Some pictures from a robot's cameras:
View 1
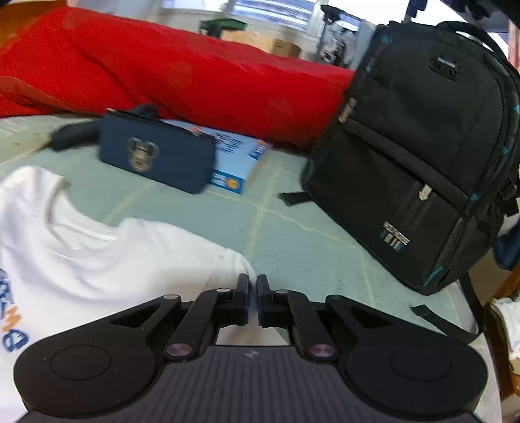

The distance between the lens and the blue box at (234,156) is 36.2cm.
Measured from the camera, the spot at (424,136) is 24.4cm away.
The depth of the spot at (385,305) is 23.9cm.
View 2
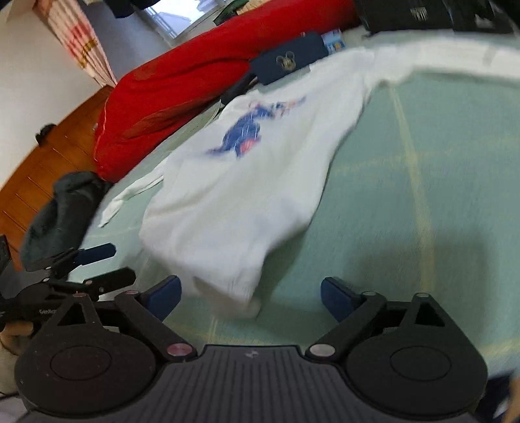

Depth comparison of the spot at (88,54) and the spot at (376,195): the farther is the spot at (88,54).
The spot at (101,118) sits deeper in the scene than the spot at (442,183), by 103.4cm.
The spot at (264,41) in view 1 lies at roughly 121.7cm from the camera.
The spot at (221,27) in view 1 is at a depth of 120.6cm.
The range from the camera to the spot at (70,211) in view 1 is 21.4cm.
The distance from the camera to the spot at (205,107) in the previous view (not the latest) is 40.9cm.
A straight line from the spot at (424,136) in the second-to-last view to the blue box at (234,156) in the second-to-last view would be 27.8cm long.
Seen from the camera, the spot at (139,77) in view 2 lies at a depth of 90.2cm.
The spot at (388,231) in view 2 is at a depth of 14.2cm.
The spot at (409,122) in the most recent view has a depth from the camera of 17.9cm.
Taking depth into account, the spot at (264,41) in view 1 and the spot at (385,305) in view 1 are 158.9cm apart.
